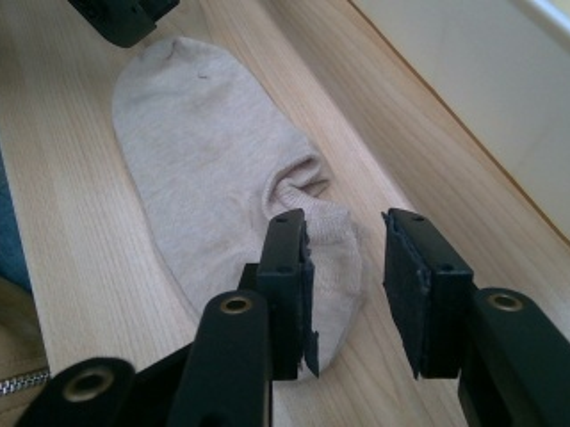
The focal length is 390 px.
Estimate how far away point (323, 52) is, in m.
0.21
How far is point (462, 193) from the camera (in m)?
0.17
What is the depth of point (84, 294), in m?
0.17
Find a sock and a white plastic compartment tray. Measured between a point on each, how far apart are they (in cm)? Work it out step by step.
Sock: pixel (228, 168), depth ≈ 19.1 cm
White plastic compartment tray: pixel (558, 75), depth ≈ 11.6 cm
Gap across the image ≈ 11.7 cm
Depth gap = 19.1 − 11.6 = 7.5 cm
Straight-line distance = √(gap across the image² + depth gap²) = √(11.7² + 7.5²) = 13.9 cm
